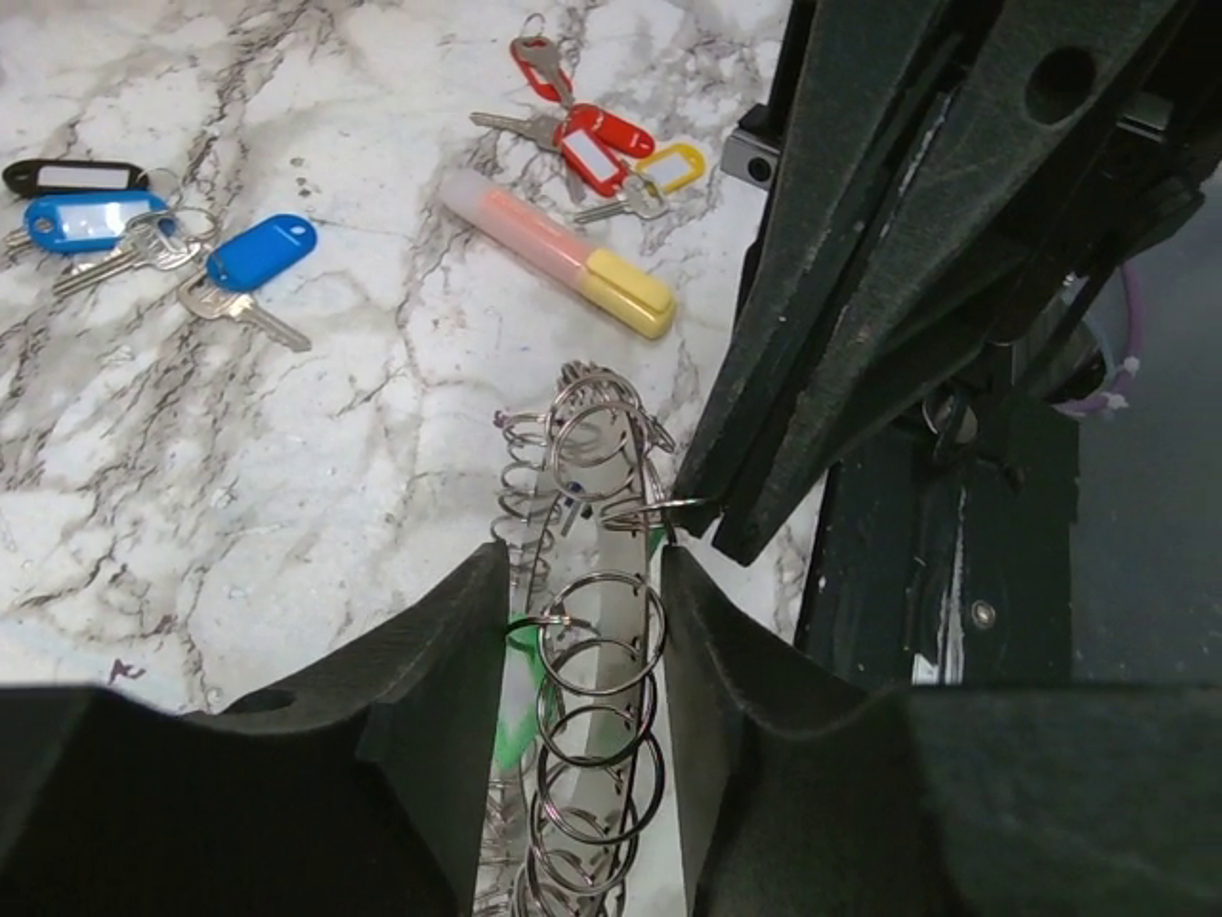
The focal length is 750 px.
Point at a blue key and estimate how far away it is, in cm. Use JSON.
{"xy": [281, 239], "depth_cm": 30.5}
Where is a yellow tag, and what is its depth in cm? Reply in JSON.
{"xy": [676, 163], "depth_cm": 39.9}
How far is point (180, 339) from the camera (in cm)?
27.9
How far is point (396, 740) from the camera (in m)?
0.073
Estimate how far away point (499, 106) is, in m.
0.385
